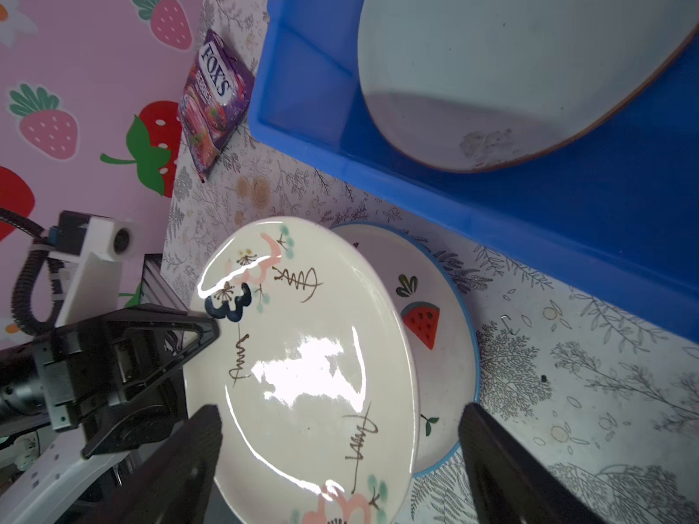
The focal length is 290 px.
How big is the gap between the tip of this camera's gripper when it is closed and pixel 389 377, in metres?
0.07

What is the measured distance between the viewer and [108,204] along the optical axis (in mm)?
509

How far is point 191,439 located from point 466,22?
25.7 centimetres

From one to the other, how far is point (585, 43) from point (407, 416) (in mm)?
206

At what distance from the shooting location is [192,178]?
47.4 centimetres

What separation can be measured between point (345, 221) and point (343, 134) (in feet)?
0.25

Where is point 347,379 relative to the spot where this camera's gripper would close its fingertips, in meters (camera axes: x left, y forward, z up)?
(-0.002, 0.088, -0.019)

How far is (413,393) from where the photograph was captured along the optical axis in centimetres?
14.7

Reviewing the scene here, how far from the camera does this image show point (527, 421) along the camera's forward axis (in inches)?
8.14

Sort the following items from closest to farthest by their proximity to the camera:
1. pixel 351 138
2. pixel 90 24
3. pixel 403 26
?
pixel 403 26 < pixel 351 138 < pixel 90 24

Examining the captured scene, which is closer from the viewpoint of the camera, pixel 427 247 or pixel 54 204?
pixel 427 247

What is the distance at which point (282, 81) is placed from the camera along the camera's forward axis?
216mm

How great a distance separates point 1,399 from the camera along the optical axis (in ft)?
0.69

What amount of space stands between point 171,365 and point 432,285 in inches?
8.49

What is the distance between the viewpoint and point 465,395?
0.22m

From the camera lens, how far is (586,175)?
176mm

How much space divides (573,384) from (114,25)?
26.70 inches

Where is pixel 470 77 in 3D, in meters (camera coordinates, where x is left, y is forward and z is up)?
(-0.080, 0.195, 0.115)

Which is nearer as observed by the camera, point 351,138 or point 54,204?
point 351,138

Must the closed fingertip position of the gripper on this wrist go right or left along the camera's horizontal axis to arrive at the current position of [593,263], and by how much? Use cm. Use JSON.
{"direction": "right", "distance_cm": 8.9}

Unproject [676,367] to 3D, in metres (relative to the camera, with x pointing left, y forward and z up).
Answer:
(-0.175, 0.164, -0.053)

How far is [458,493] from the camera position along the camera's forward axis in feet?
0.78

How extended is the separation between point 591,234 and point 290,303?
0.19m

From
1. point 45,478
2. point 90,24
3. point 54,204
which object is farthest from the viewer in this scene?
point 54,204

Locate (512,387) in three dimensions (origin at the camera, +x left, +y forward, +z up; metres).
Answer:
(-0.114, 0.211, -0.082)

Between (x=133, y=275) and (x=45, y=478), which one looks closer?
(x=45, y=478)

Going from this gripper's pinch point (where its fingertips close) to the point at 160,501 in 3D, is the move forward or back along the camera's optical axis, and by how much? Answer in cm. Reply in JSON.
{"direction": "back", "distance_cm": 3.0}
